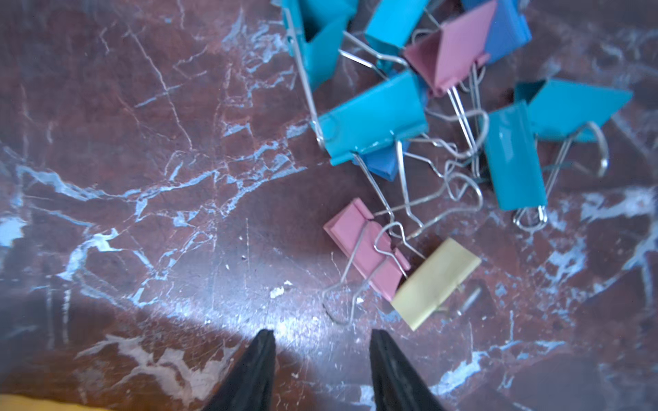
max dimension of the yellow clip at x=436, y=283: 2 inches
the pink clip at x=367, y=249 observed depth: 5 inches
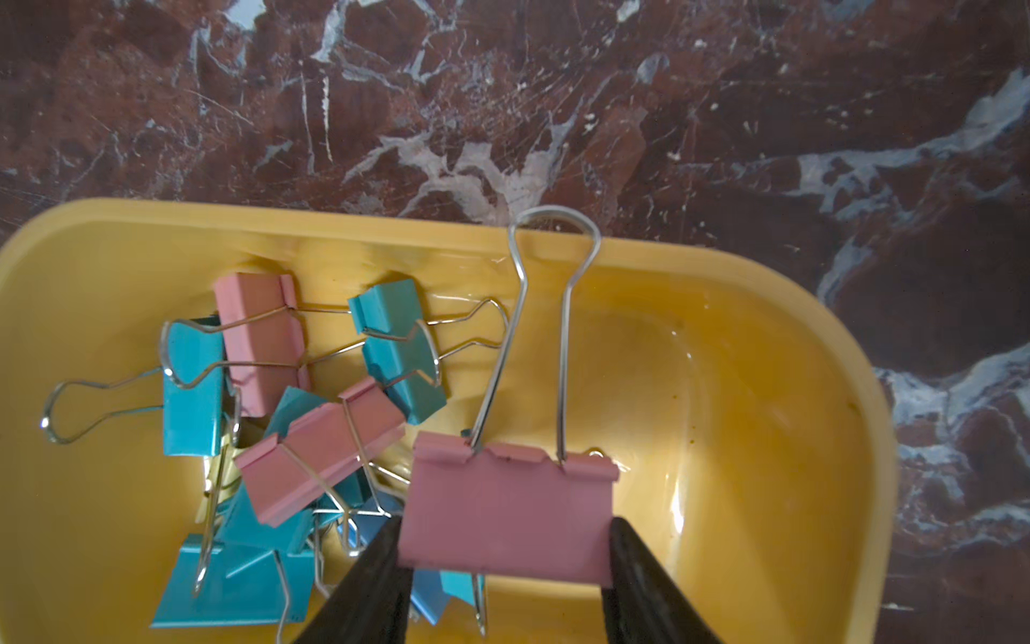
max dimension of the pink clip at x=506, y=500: 2 inches
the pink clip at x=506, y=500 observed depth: 3 inches
